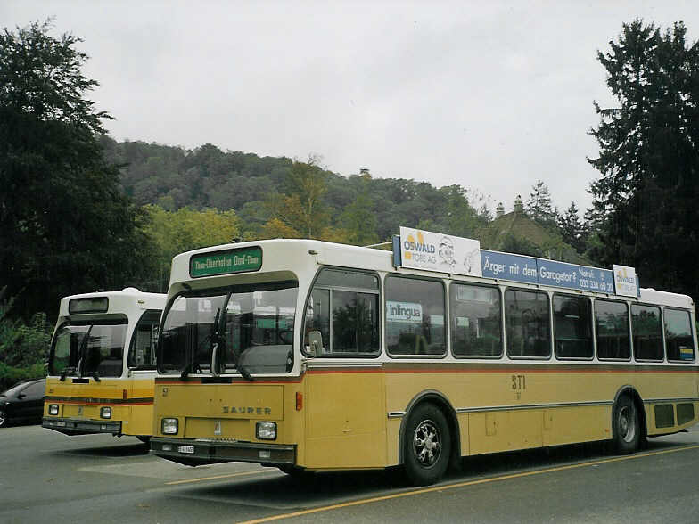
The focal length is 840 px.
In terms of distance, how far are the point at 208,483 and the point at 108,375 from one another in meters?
4.50

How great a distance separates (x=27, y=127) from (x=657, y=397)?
2876 centimetres

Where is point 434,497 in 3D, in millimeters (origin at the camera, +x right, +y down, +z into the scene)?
(931, 2578, 9194)

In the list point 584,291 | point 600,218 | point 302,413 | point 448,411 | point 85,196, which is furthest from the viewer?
point 600,218

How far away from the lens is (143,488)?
10.5 metres

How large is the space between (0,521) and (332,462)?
336cm

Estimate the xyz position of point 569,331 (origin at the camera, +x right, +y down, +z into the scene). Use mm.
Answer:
(3448, 1084, 13152)

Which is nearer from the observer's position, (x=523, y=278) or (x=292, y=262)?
(x=292, y=262)

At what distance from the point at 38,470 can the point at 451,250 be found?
7.01 m

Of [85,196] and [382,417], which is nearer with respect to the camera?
[382,417]

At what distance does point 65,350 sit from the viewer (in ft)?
49.8

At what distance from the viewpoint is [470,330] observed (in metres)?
11.2

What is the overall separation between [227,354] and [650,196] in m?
33.8

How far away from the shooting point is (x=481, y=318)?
37.6 ft

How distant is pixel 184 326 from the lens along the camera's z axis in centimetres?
1007

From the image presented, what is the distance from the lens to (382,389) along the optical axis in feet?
31.8

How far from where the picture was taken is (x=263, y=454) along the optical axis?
8.83m

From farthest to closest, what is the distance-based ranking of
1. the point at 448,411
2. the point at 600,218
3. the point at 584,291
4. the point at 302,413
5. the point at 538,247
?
1. the point at 538,247
2. the point at 600,218
3. the point at 584,291
4. the point at 448,411
5. the point at 302,413

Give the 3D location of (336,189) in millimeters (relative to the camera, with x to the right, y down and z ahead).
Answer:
(-896, -5048, 58561)

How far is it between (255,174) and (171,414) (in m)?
57.1

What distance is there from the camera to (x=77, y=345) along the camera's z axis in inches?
593

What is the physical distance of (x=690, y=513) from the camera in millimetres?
8208

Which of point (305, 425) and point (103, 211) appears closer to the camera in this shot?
point (305, 425)
